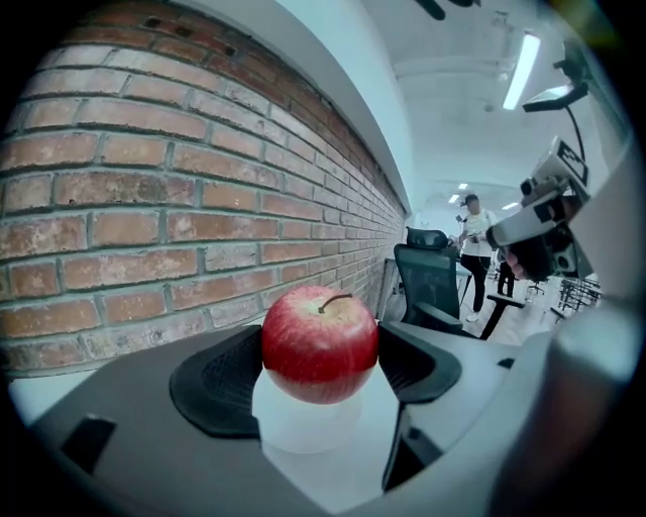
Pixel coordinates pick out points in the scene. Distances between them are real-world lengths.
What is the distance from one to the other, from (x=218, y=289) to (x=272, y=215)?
19.5 centimetres

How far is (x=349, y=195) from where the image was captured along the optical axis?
636mm

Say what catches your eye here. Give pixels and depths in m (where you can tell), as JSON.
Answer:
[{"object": "plate", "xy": [304, 429]}, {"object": "apple", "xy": [320, 344], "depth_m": 0.063}]

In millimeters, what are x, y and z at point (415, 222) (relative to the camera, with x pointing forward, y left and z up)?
(2535, -1730, 644)

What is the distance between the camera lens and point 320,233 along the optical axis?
501 millimetres

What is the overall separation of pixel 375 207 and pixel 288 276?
83.6cm

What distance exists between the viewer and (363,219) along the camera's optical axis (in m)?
0.810

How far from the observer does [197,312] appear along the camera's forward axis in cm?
22.4

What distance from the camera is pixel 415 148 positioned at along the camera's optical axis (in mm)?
2346

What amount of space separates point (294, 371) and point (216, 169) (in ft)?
1.030

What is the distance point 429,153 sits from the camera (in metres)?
2.268

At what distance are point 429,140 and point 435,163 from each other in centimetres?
49.6

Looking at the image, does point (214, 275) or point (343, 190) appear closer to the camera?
point (214, 275)

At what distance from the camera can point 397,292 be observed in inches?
101.63

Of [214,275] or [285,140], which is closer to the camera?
[214,275]

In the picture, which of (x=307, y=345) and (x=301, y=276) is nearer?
(x=307, y=345)

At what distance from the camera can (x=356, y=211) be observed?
72.0 centimetres

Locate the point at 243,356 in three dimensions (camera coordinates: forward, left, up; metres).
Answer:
(0.060, 0.037, -0.048)
